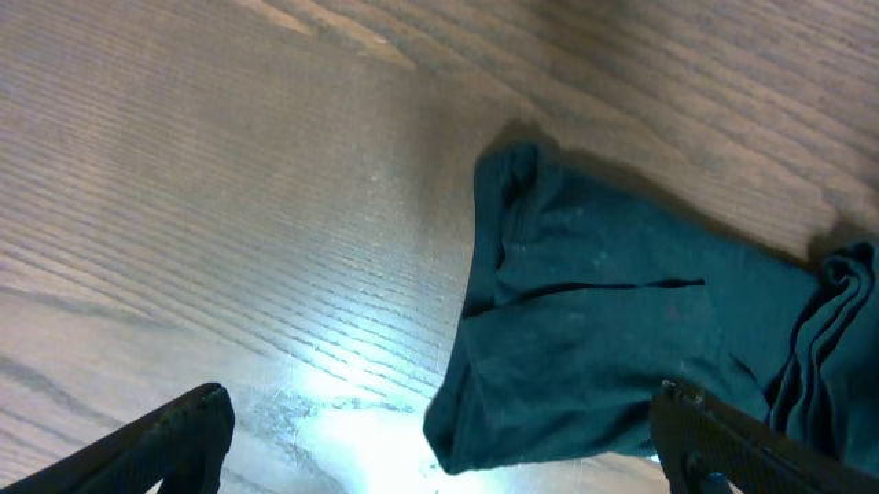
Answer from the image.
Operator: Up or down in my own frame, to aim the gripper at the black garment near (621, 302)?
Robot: Shift down.
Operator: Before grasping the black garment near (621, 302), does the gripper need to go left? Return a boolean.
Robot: False
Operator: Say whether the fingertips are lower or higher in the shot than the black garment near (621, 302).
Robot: The fingertips are lower in the shot.
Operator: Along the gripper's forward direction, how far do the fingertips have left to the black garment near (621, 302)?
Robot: Around 13.8 centimetres forward.
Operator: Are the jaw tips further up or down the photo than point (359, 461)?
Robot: The jaw tips are further up in the photo.
